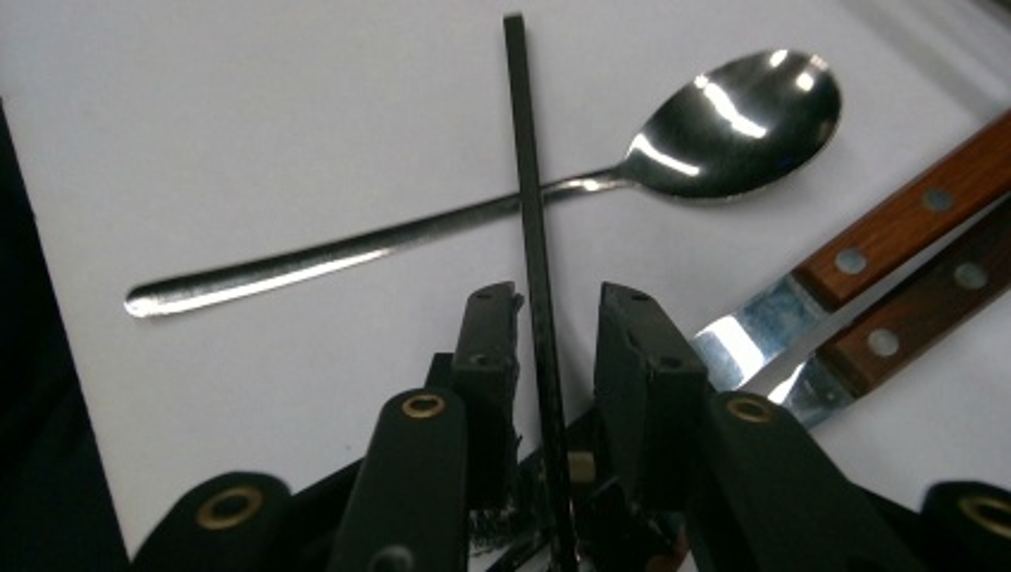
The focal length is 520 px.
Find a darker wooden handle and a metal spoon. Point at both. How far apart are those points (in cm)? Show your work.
Darker wooden handle: at (966, 179), depth ≈ 12.2 cm
Metal spoon: at (742, 125), depth ≈ 12.6 cm
Offset in the image plane ≈ 5.3 cm
Depth offset = 12.6 - 12.2 = 0.4 cm
Straight-line distance = √(offset in the image plane² + depth offset²) = √(5.3² + 0.4²) = 5.3 cm
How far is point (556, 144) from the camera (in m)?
0.144
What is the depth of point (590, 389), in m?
0.119
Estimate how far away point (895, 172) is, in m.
0.134
